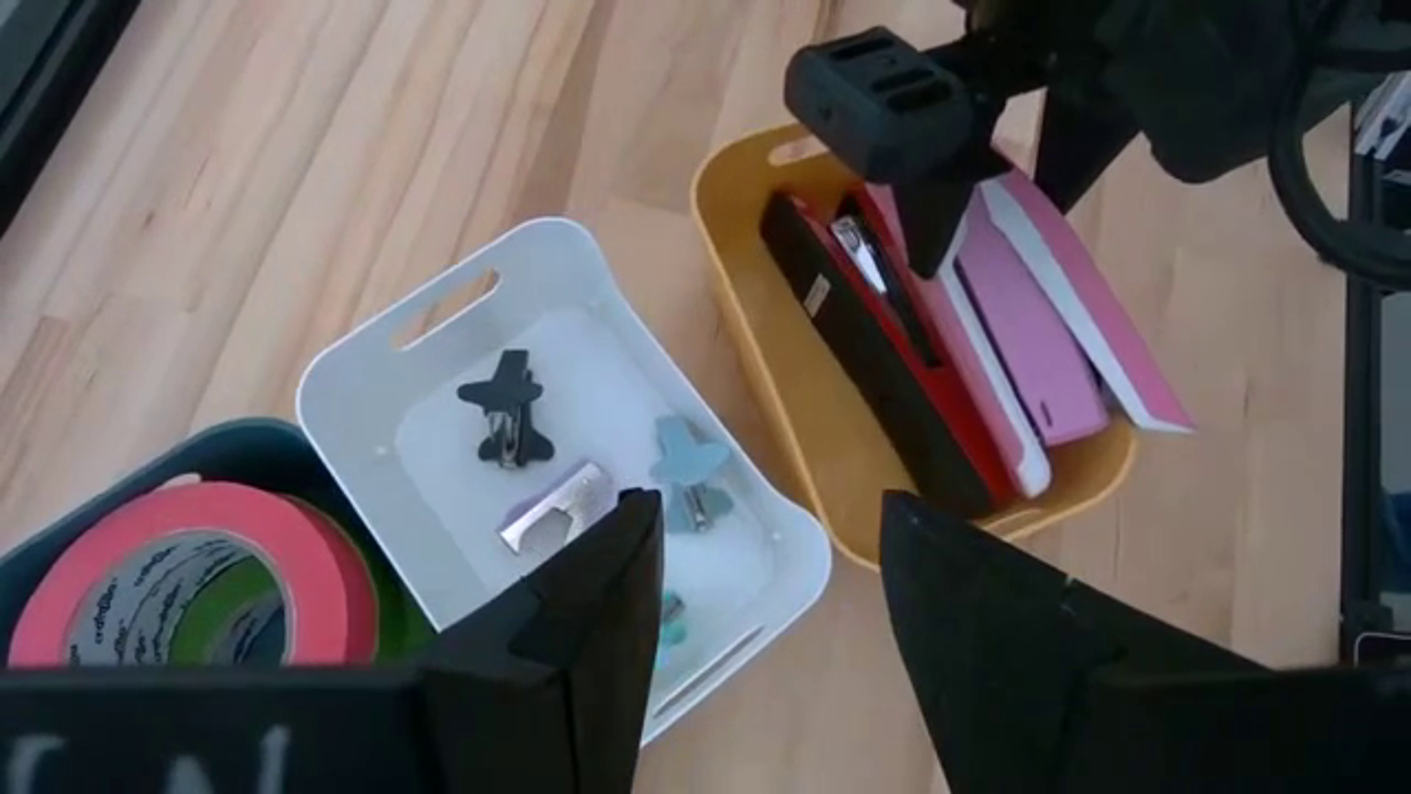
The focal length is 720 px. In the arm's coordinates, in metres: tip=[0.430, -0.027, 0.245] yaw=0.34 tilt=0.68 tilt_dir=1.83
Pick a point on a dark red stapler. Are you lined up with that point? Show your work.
Dark red stapler: pixel (878, 334)
Spot straight below the gripper: (700, 608)
Gap right in the image ≈ 0.078 m
Gap up in the image ≈ 0.119 m
Image right, in the arm's axes = (cos(yaw), sin(yaw)) = (cos(0.34), sin(0.34)) = (0.943, 0.333)
Image up, in the arm's axes = (-sin(yaw), cos(yaw)) = (-0.333, 0.943)
Move = gap right * image right + gap up * image up = 0.078 * (0.943, 0.333) + 0.119 * (-0.333, 0.943) = (0.034, 0.138) m
Goal = tip + move = (0.430, -0.027) + (0.034, 0.138) = (0.464, 0.111) m
Distance to move = sqrt(0.034^2 + 0.138^2) = 0.142 m
Lined up (within 0.02 m)? 0.142 >= 0.02, so no
